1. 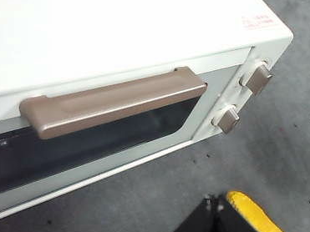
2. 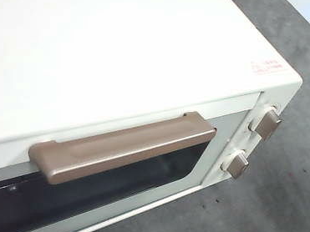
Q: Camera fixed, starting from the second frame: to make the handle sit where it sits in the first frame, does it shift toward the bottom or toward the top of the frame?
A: toward the top
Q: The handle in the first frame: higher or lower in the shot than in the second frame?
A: higher
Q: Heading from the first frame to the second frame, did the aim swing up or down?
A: up
